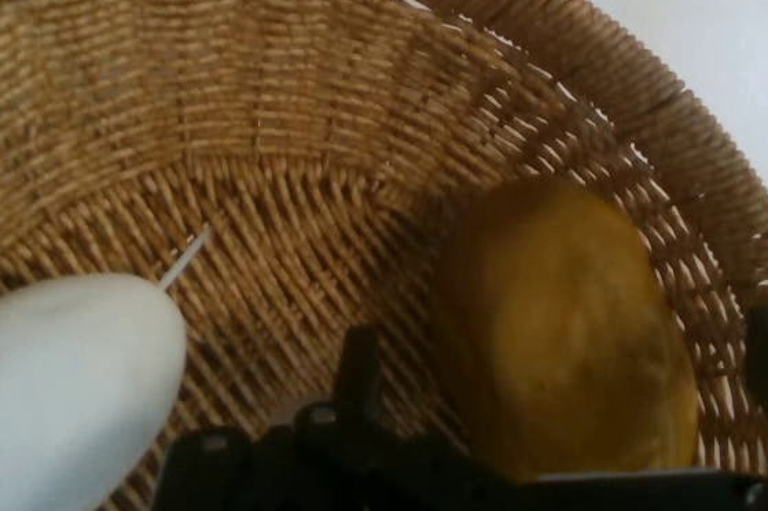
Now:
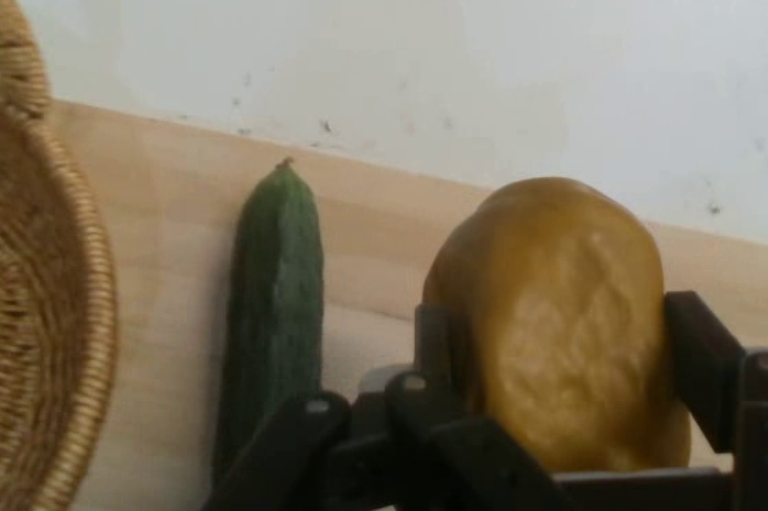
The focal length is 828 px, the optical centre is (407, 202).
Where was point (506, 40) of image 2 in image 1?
out of view
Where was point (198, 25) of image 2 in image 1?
[760, 120]
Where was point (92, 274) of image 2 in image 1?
out of view
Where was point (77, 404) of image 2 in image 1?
out of view
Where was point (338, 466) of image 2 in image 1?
moved
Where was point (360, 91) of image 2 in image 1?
out of view
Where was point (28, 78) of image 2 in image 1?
out of view
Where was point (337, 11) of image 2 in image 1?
out of view
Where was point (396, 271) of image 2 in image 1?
out of view
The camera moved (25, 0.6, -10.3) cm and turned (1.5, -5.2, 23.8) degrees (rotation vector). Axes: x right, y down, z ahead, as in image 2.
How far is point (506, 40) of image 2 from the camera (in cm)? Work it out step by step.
Same point in image 1: out of view, so can't triangulate
Depth by eye ≈ 43.0 cm
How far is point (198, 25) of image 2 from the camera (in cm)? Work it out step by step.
Same point in image 1: (760, 120)
Lens distortion: small
Corrected for the turn = (760, 120) rotated by (-1.5, 5.2, -23.8) degrees = (786, -18)
Parallax in x = 786 - 198 = 588 px
Pixels from centre = 786 - 407 = 379 px
Depth = (focal length · move right - pixels from centre · move ahead) / parallax = (828 · 25 - 379 · (-10.3)) / 588 = (20700 - (-3903.7)) / 588 = 24603.7 / 588 = 41.8 cm
